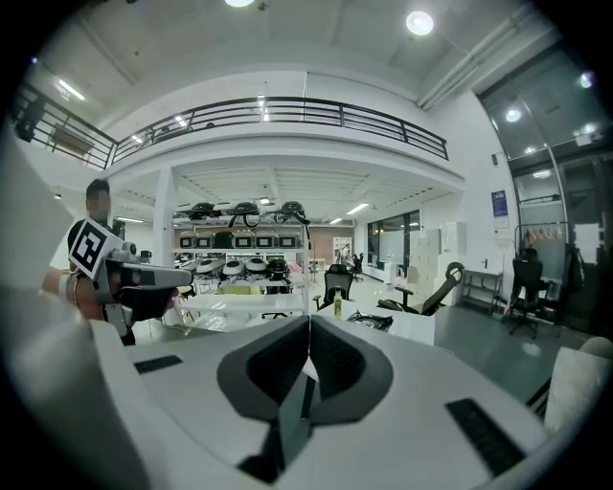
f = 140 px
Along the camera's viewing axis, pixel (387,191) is 3.465 m out.
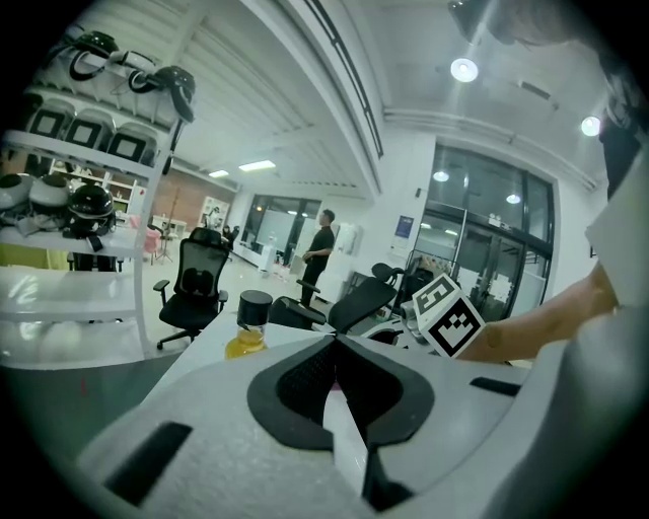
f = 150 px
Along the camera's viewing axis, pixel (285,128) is 1.903 m out.
